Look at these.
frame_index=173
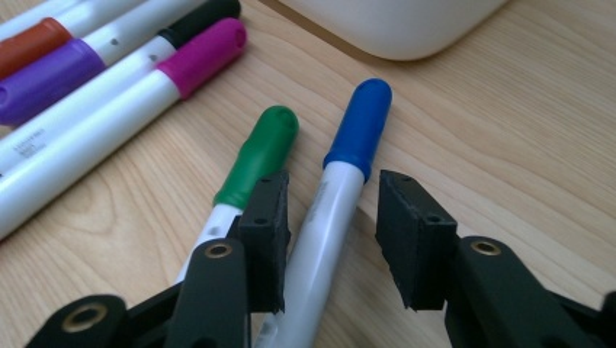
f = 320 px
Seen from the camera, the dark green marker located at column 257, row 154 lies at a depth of 9.9cm.
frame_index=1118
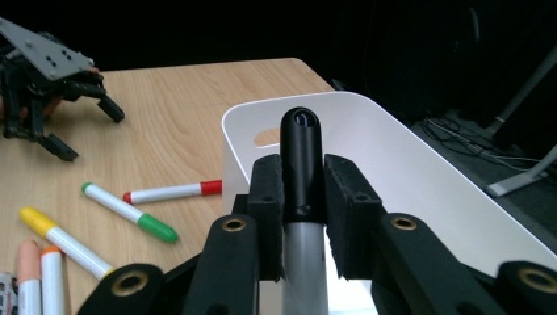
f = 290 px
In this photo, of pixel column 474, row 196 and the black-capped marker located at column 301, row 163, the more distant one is pixel column 474, row 196.
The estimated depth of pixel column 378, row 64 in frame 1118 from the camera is 157.8cm.
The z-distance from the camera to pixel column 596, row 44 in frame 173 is 16.4cm.
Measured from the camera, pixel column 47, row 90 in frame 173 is 13.3cm away.
